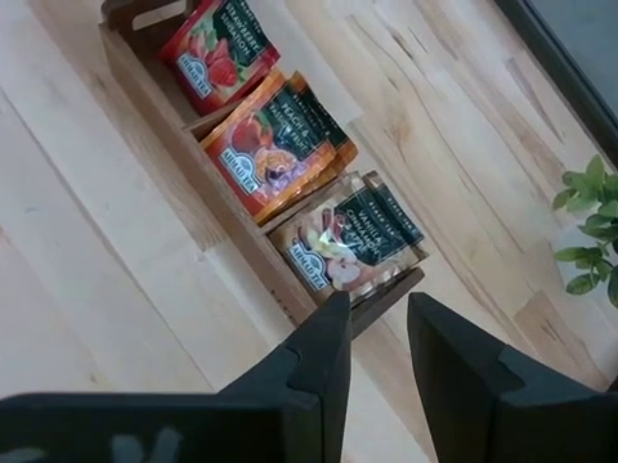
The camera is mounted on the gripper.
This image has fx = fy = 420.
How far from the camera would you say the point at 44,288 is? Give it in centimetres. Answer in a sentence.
From where the picture was taken, the point at 44,288 is about 26.0 centimeters away.
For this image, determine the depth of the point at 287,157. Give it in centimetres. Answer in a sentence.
The point at 287,157 has a depth from the camera of 25.8 centimeters.
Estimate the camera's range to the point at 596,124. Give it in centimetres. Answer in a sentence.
The point at 596,124 is at a depth of 41.8 centimeters.
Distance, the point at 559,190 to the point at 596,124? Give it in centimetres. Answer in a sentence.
The point at 559,190 and the point at 596,124 sit about 9.7 centimeters from each other.
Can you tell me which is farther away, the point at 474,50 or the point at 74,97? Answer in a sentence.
Given the point at 474,50 and the point at 74,97, the farther one from the lens is the point at 474,50.
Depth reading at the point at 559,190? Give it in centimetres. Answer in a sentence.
In this image, the depth of the point at 559,190 is roughly 39.4 centimeters.
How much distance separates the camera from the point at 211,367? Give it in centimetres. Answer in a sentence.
The point at 211,367 lies at roughly 27.2 centimeters from the camera.
